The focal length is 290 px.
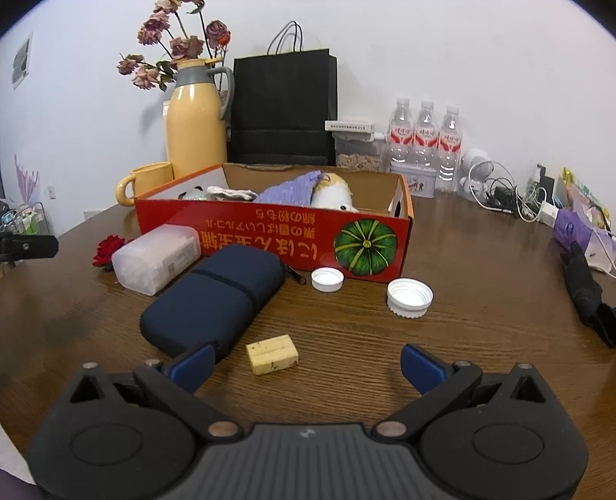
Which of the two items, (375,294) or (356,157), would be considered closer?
(375,294)

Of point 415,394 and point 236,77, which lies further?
point 236,77

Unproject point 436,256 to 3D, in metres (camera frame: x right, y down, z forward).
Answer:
(0.160, -0.027, 0.335)

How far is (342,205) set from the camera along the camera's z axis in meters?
0.322

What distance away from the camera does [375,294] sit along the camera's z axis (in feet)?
0.865

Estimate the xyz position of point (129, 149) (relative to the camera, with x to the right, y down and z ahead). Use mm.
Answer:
(-679, -492, 855)

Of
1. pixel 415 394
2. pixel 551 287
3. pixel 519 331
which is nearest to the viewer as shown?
pixel 415 394

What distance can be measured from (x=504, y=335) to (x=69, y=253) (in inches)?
23.12

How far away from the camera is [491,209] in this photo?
547 mm

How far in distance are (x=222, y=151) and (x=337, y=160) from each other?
0.862ft

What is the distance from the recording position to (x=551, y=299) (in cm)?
25.3

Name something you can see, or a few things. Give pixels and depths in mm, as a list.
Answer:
- purple cloth [289, 189]: 371 mm
- pale yellow block [272, 354]: 182 mm
- plush toy [335, 192]: 339 mm
- red cardboard box [269, 239]: 285 mm

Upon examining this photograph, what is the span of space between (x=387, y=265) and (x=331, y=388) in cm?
13.7

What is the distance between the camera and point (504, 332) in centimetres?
21.3

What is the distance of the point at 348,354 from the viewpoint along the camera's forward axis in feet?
0.657

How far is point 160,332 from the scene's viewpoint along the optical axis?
17.1cm

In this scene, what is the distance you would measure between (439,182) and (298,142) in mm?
357

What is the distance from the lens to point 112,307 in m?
0.236
